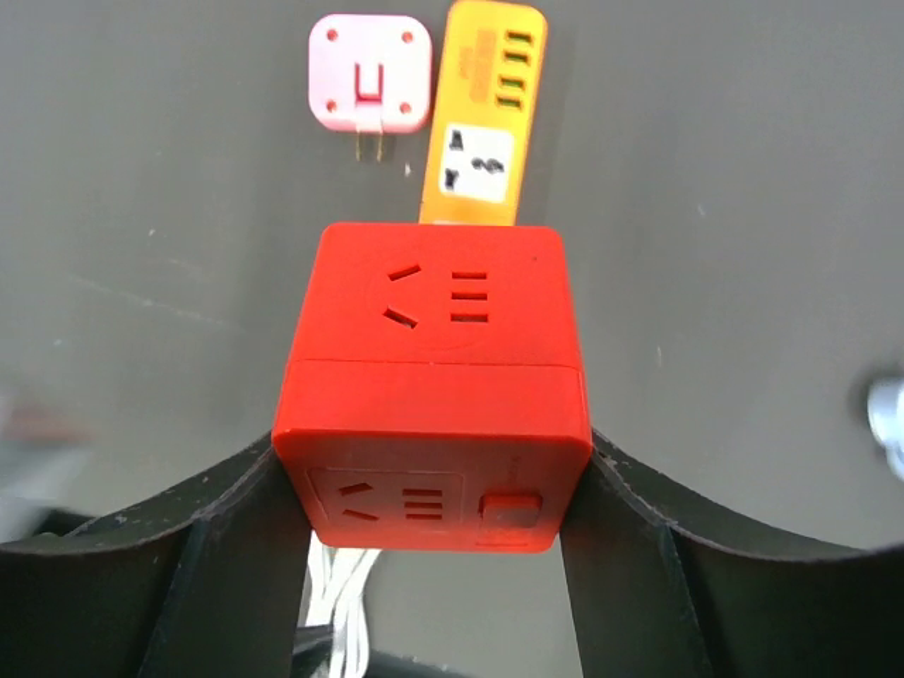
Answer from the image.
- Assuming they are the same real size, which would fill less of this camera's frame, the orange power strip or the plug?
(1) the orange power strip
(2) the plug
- 1
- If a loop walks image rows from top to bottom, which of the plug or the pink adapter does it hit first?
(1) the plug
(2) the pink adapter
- 2
